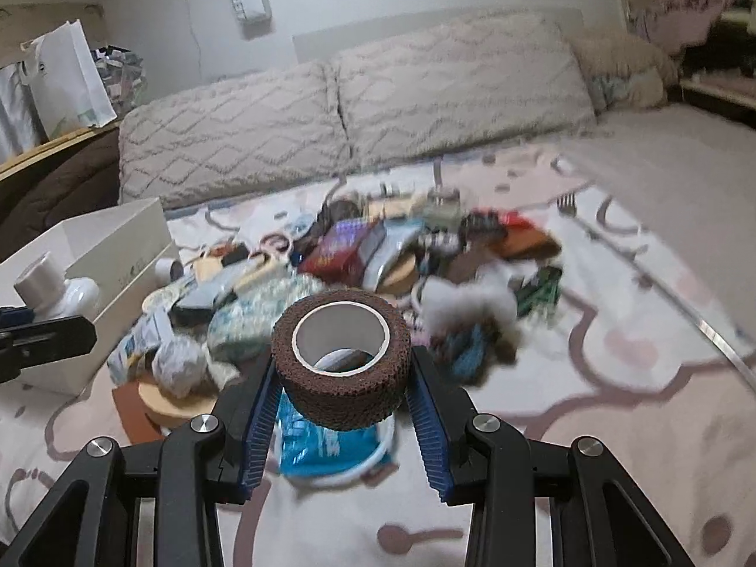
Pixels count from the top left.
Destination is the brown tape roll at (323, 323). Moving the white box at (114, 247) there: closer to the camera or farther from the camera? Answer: closer
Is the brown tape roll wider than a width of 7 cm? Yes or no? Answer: no
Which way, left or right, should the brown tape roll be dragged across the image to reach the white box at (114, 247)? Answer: left
